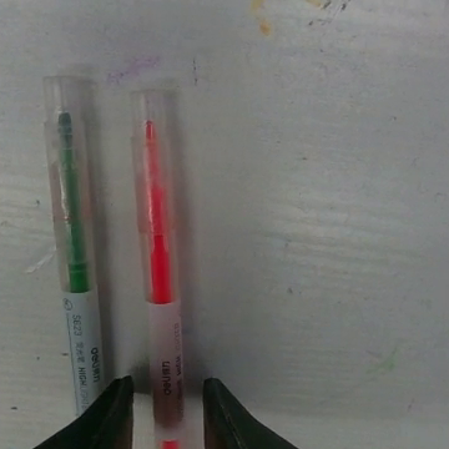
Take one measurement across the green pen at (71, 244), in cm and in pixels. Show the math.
True size ≈ 1.0 cm
Opposite edges: (57, 246), (94, 243)
Size in pixels = √((94 - 57)² + (246 - 243)²) = 37 px
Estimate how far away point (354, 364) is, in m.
0.15
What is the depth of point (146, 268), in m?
0.13
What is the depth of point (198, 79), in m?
0.11
